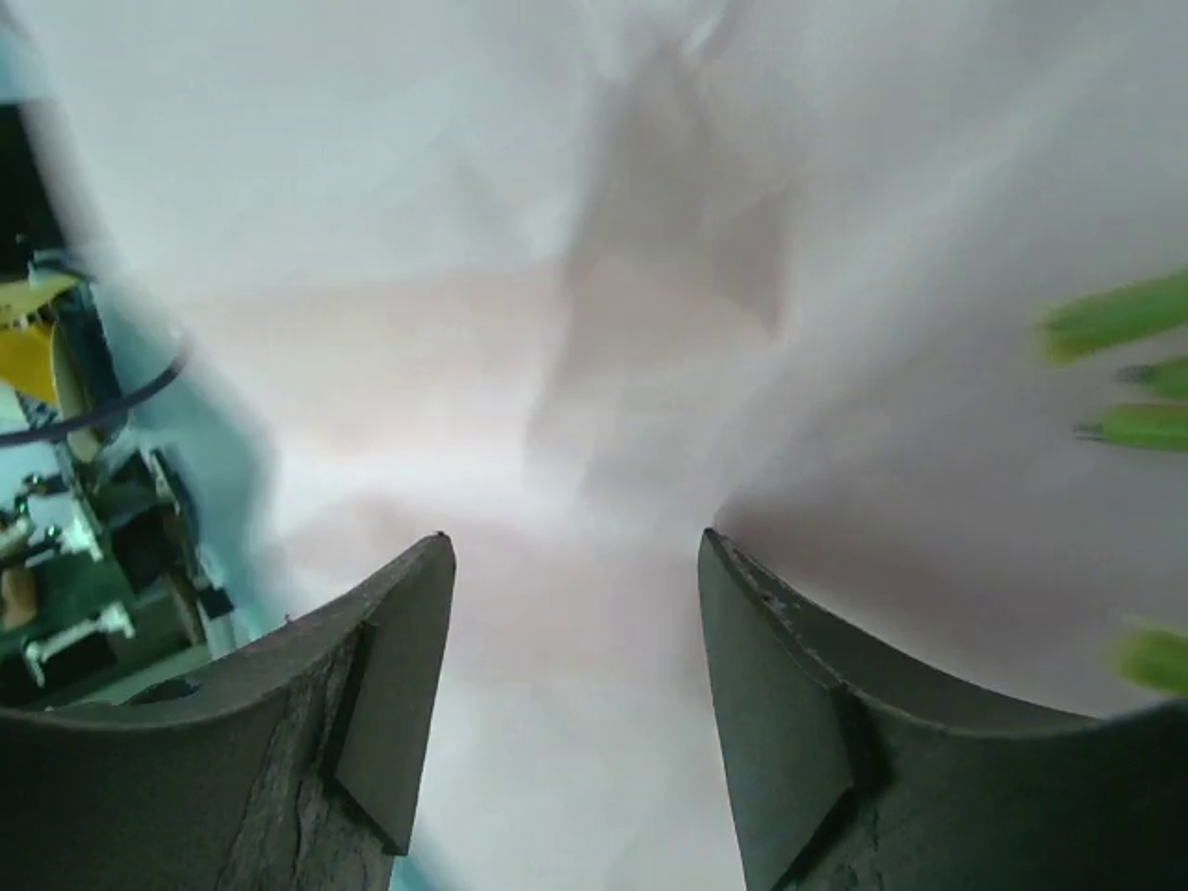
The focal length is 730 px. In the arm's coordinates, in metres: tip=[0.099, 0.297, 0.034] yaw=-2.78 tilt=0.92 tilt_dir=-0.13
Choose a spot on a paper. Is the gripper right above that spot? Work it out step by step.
Paper: pixel (567, 286)
Where the gripper would land: (641, 517)
Error right in the image ≈ -0.015 m
Error up in the image ≈ 0.050 m
Image right, in the arm's axes = (cos(yaw), sin(yaw)) = (cos(-2.78), sin(-2.78)) = (-0.935, -0.354)
Image up, in the arm's axes = (-sin(yaw), cos(yaw)) = (0.354, -0.935)
Move = error right × image right + error up × image up = -0.015 × (-0.935, -0.354) + 0.050 × (0.354, -0.935) = (0.032, -0.041) m
Goal = tip + move = (0.099, 0.297) + (0.032, -0.041) = (0.131, 0.256) m
Length of the move = √(0.032² + (-0.041)²) = 0.052 m
Lined up (within 0.02 m)? 0.052 ≥ 0.02, so no
